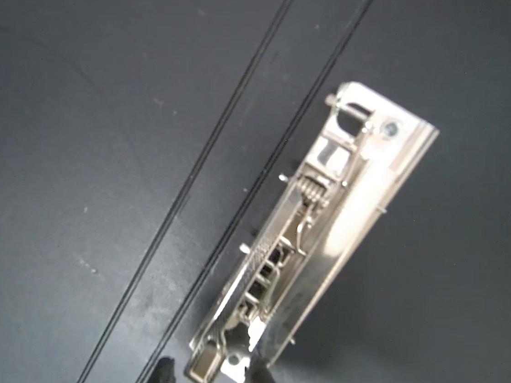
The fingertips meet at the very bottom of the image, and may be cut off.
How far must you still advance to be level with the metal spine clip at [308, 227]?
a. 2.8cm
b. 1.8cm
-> a
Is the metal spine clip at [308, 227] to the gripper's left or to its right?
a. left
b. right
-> b
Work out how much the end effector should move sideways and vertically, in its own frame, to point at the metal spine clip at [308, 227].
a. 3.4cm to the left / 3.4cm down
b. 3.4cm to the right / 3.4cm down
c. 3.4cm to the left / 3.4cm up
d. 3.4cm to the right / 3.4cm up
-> d
